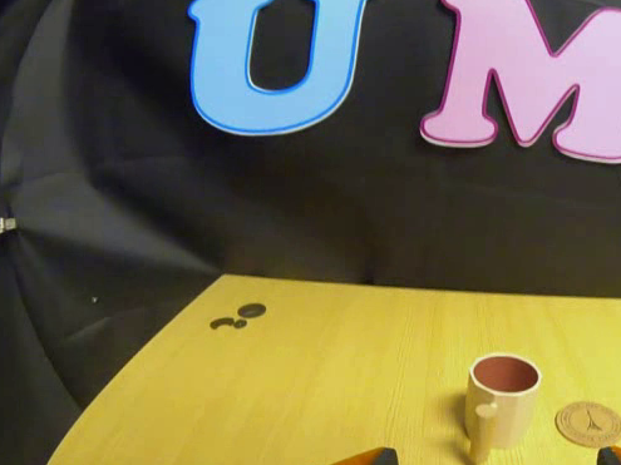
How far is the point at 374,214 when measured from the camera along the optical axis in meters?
0.70

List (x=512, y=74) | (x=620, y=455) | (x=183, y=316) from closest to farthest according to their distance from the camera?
(x=620, y=455) < (x=512, y=74) < (x=183, y=316)

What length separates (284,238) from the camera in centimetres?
77.9

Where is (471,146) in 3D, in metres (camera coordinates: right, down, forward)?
(0.240, -0.159, 0.584)

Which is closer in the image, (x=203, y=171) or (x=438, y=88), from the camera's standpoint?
(x=438, y=88)

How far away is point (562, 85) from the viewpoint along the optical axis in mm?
493

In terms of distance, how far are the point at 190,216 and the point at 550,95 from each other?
0.69 metres

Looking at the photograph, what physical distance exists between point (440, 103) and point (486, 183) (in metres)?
0.17

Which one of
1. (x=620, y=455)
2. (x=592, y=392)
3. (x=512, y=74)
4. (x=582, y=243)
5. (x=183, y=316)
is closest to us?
(x=620, y=455)

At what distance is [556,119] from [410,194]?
27.7cm

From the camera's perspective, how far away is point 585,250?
1.964ft

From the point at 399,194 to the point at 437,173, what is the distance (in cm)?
7.6

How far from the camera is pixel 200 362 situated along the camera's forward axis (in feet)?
1.91

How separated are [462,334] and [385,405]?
0.22 m

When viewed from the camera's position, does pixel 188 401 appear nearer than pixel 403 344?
Yes

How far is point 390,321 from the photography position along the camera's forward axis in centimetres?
65.4

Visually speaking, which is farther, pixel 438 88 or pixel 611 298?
pixel 611 298

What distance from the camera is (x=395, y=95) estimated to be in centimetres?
58.6

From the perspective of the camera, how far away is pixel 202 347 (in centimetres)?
61.9

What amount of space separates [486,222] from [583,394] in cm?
36.6

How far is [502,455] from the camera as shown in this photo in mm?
334

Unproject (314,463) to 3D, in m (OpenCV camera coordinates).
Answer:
(-0.023, 0.270, 0.373)

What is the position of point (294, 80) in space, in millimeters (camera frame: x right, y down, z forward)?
(-49, -267, 610)
